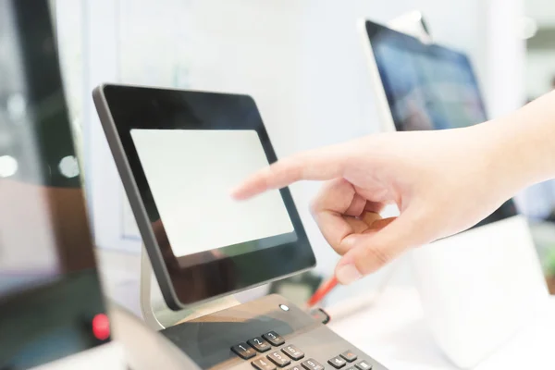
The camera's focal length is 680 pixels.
How far does the tablet device near (197, 191) lie from the point of view of this shot? Answer: The depth of the tablet device near (197, 191) is 449mm.
